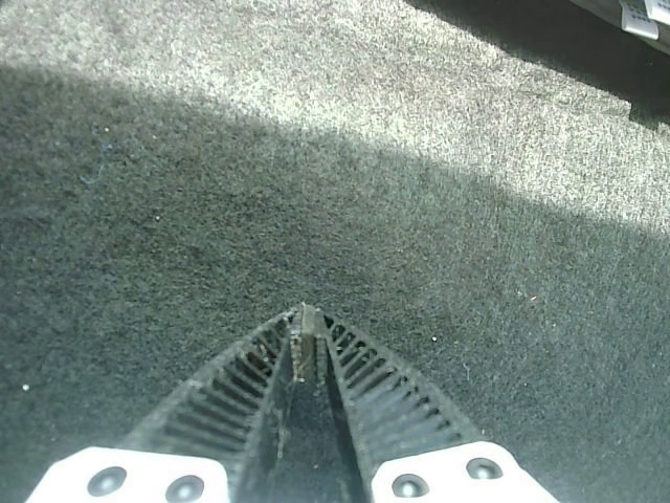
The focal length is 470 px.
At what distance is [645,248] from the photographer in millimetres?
186

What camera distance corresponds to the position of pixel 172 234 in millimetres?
143

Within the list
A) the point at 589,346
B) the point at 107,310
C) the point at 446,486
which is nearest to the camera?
the point at 446,486

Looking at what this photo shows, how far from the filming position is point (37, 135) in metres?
0.138

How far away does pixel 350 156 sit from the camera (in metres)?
0.160

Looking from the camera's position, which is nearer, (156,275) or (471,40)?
(156,275)

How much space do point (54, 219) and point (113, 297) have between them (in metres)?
0.028

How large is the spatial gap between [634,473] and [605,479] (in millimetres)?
13

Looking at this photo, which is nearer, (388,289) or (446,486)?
(446,486)

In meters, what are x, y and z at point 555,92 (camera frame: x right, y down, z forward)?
(0.081, -0.062, 0.185)

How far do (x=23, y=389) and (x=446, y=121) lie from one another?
15.6 centimetres

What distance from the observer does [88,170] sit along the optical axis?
140 millimetres

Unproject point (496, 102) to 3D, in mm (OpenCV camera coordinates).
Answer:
(56, -56, 178)

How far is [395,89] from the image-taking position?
16.8cm

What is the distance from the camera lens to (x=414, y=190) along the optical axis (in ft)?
0.540

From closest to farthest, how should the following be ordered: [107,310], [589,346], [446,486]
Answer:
[446,486] < [107,310] < [589,346]

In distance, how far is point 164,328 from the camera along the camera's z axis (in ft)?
0.458

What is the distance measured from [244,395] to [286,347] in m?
0.021

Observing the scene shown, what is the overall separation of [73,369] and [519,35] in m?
0.192

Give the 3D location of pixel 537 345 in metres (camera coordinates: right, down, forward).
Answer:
(0.067, 0.033, 0.168)

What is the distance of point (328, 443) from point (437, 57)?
138 mm

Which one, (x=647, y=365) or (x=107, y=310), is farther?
(x=647, y=365)

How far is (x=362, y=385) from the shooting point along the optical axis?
0.101m
